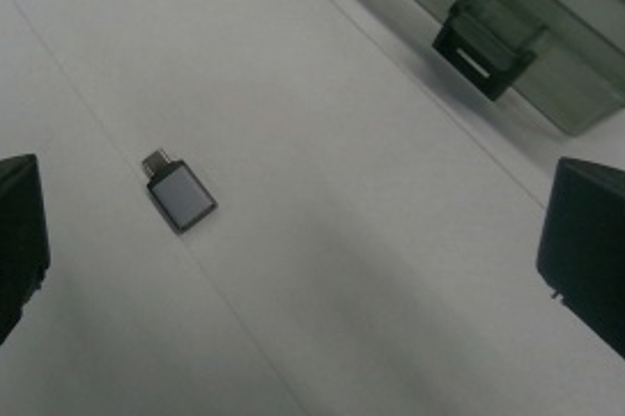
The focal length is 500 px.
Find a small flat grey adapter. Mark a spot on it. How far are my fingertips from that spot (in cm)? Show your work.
Where the fingertips would meet: pixel (284, 175), depth ≈ 11.2 cm
Small flat grey adapter: pixel (180, 194), depth ≈ 15.4 cm
Ahead = object depth - fingertip depth = 15.4 - 11.2 = 4.2 cm
Right of the fingertips ≈ -2.9 cm
Down from the fingertips ≈ 0.8 cm
Distance = √(ahead² + right² + down²) = √(4.2² + (-2.9)² + 0.8²) = 5.2 cm
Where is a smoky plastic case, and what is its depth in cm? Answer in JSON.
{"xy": [587, 44], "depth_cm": 12.2}
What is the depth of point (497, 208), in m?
0.151
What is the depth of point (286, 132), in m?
0.165
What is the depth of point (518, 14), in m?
0.131
